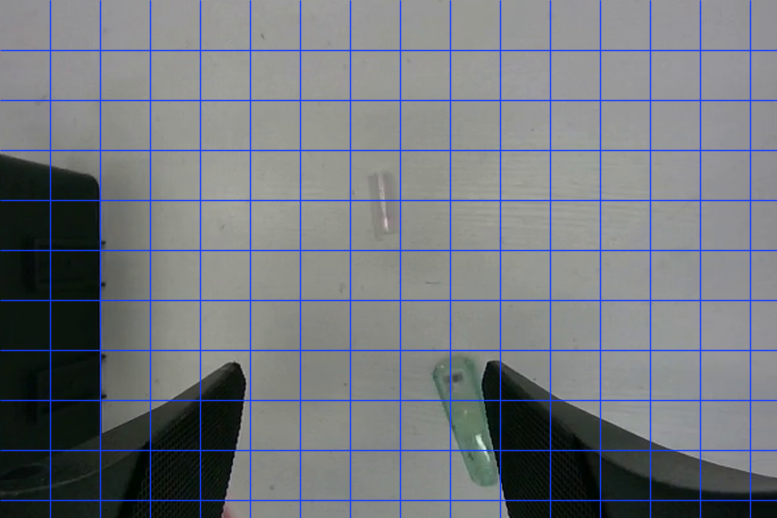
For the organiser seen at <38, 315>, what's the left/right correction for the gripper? Taken left-right from the claw, the organiser seen at <38, 315> is located 22.7 cm to the left.
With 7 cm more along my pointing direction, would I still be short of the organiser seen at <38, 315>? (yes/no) Yes.
